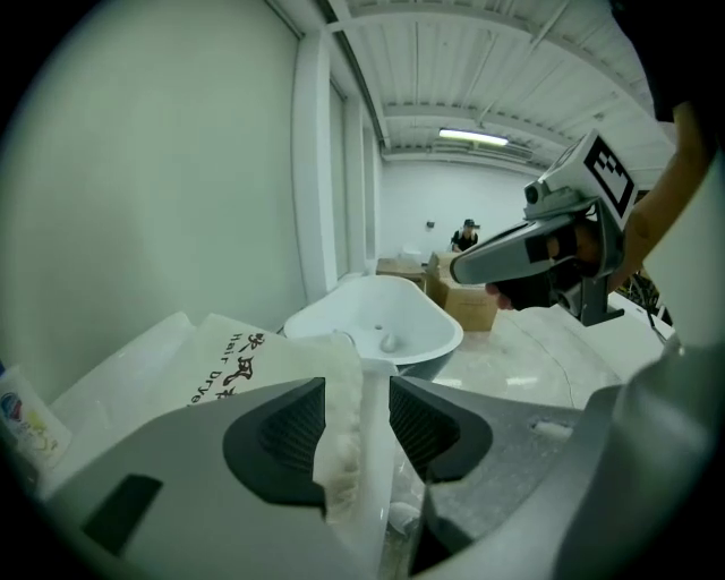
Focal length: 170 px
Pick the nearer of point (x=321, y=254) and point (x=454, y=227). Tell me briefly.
Looks like point (x=321, y=254).
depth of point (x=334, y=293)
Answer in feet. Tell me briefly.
Looks like 3.8 ft.
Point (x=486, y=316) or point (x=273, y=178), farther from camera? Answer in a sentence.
The farther one is point (x=486, y=316).
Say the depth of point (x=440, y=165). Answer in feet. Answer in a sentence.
I'd estimate 10.2 ft.
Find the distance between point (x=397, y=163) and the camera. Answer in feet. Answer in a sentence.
Its depth is about 10.8 ft.
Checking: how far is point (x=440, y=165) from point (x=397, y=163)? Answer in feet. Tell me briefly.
Somewhere around 3.2 ft.
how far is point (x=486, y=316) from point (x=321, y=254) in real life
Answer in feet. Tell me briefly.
Just about 5.3 ft.
